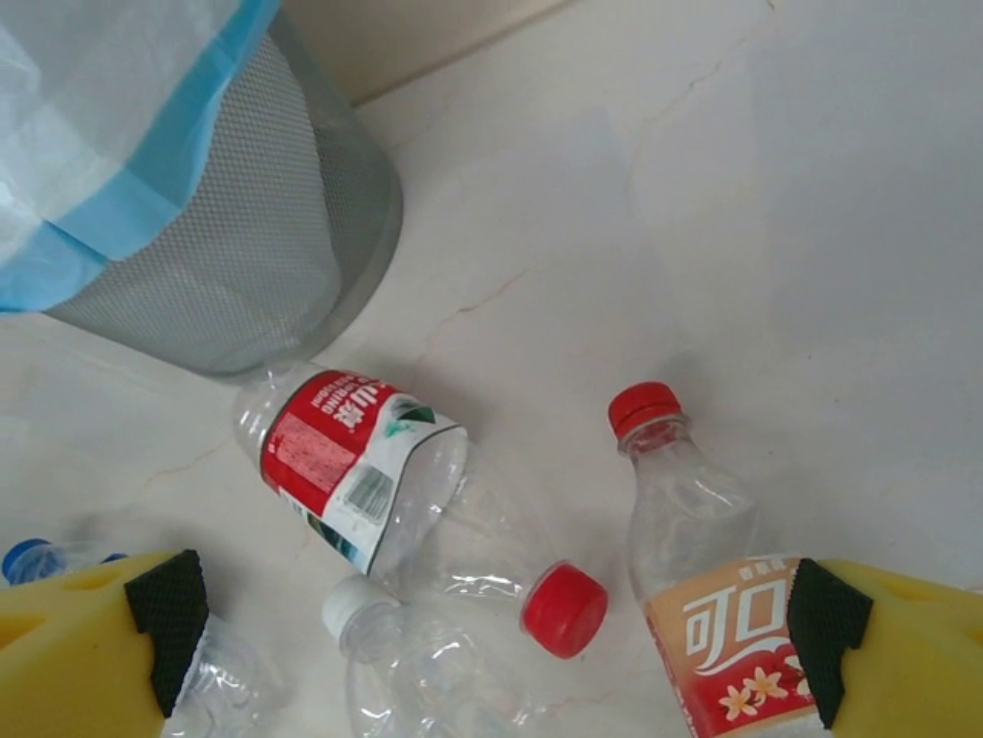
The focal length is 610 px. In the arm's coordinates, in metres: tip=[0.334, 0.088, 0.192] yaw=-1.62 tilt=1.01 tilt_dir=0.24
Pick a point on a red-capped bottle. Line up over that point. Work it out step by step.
Red-capped bottle: pixel (699, 585)
Going straight down, the gripper lands at: (660, 636)
Gap right in the image: about 0.015 m
Gap up in the image: about 0.015 m
Image right, in the arm's axes = (cos(yaw), sin(yaw)) = (cos(-1.62), sin(-1.62)) = (-0.049, -0.999)
Image up, in the arm's axes = (-sin(yaw), cos(yaw)) = (0.999, -0.049)
Move = gap right * image right + gap up * image up = 0.015 * (-0.049, -0.999) + 0.015 * (0.999, -0.049) = (0.014, -0.016) m
Target = tip + move = (0.334, 0.088) + (0.014, -0.016) = (0.348, 0.072) m
Distance to move = sqrt(0.014^2 + (-0.016)^2) = 0.021 m
Lined up to begin with (within 0.02 m)? 0.021 >= 0.02, so no
